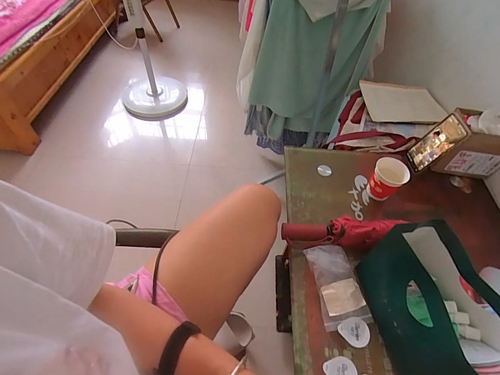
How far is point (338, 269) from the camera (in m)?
0.513
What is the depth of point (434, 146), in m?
0.705
